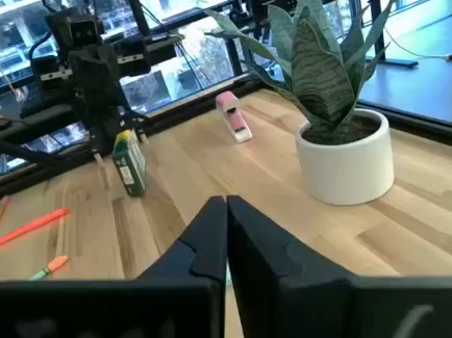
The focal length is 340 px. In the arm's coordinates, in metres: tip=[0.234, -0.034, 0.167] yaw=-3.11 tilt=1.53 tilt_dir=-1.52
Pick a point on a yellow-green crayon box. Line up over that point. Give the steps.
Yellow-green crayon box: pixel (129, 160)
Going straight down, the gripper lands: below the image
Offset right in the image ≈ -0.153 m
Offset up in the image ≈ 0.369 m
Image right, in the arm's axes = (cos(yaw), sin(yaw)) = (cos(-3.11), sin(-3.11)) = (-1.000, -0.032)
Image up, in the arm's axes = (-sin(yaw), cos(yaw)) = (0.032, -1.000)
Move = offset right × image right + offset up × image up = -0.153 × (-1.000, -0.032) + 0.369 × (0.032, -1.000) = (0.165, -0.364) m
New position = tip + move = (0.234, -0.034) + (0.165, -0.364) = (0.399, -0.398) m
Length of the move = √(0.165² + (-0.364)²) = 0.400 m
Lined up before moving (within 0.02 m)? 0.400 ≥ 0.02, so no
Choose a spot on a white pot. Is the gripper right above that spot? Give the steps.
White pot: pixel (347, 170)
Going straight down, the gripper lands: below the image
Offset right in the image ≈ 0.107 m
Offset up in the image ≈ 0.216 m
Image right, in the arm's axes = (cos(yaw), sin(yaw)) = (cos(-3.11), sin(-3.11)) = (-1.000, -0.032)
Image up, in the arm's axes = (-sin(yaw), cos(yaw)) = (0.032, -1.000)
Move = offset right × image right + offset up × image up = 0.107 × (-1.000, -0.032) + 0.216 × (0.032, -1.000) = (-0.100, -0.219) m
New position = tip + move = (0.234, -0.034) + (-0.100, -0.219) = (0.134, -0.253) m
Length of the move = √((-0.100)² + (-0.219)²) = 0.241 m
Lined up (within 0.02 m)? 0.241 ≥ 0.02, so no
